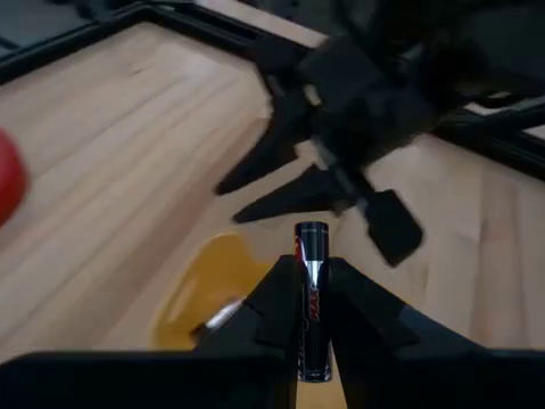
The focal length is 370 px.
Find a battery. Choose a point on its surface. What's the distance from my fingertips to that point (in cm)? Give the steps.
Where the fingertips would meet: at (310, 273), depth ≈ 11.0 cm
Battery: at (311, 231), depth ≈ 10.2 cm
Forward = object depth - fingertip depth = 10.2 - 11.0 = -0.8 cm
Right of the fingertips ≈ -0.1 cm
Down from the fingertips ≈ -1.3 cm
Straight-line distance = √(forward² + right² + down²) = √((-0.8)² + (-0.1)² + (-1.3)²) = 1.5 cm
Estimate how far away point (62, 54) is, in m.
0.447
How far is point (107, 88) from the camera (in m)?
0.427
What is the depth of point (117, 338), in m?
0.246
